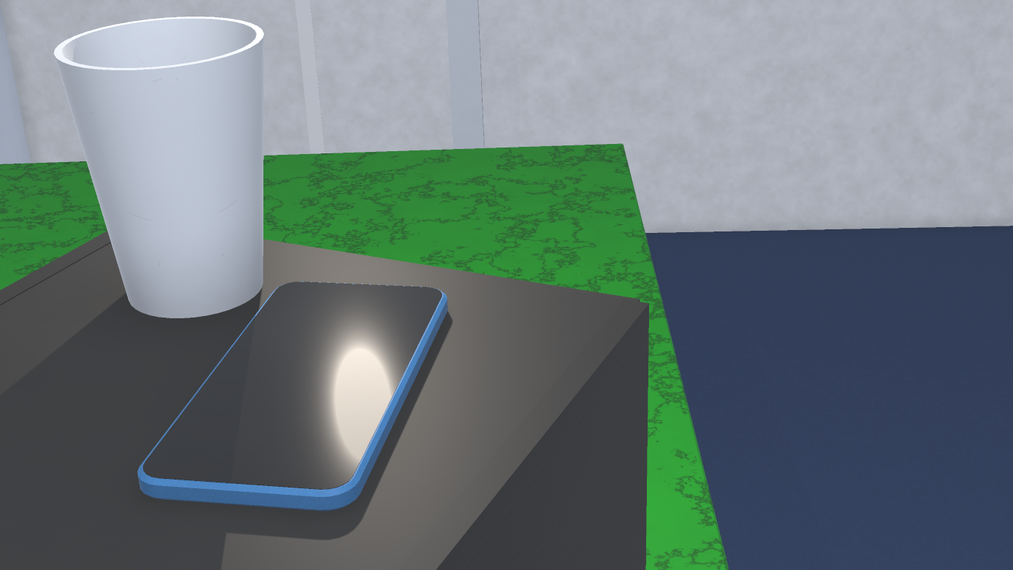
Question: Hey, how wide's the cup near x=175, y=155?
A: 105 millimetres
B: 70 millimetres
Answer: B: 70 millimetres

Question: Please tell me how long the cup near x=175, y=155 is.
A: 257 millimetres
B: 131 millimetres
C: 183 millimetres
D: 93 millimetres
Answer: B: 131 millimetres

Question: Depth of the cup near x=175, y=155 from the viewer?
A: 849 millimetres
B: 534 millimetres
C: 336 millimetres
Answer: B: 534 millimetres

